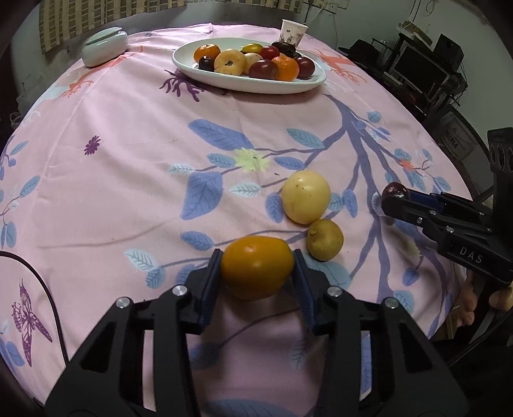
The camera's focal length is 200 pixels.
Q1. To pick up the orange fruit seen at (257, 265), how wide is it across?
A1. approx. 1.6 inches

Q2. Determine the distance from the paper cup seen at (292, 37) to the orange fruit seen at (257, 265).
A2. approx. 21.8 inches

